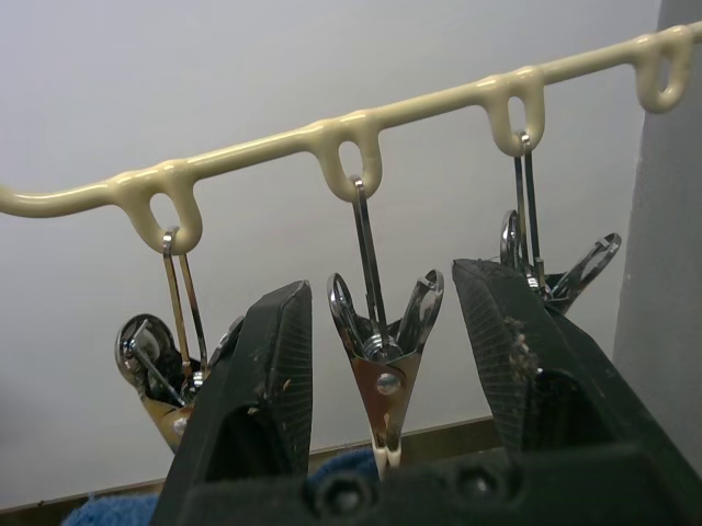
> Measure the straight-line distance from pixel column 565, row 413 to pixel column 338, row 479. Measure in cm.
3.6 cm
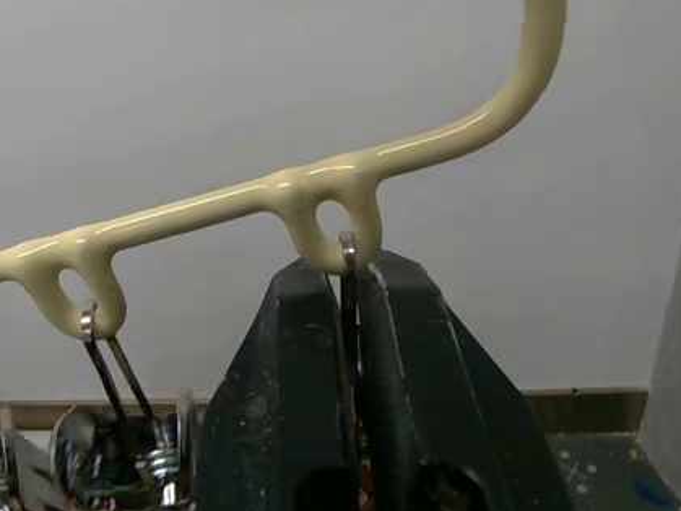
> Measure the straight-line distance from pixel column 337, row 378 to pixel column 451, row 393. Measure in cm.
1.2 cm
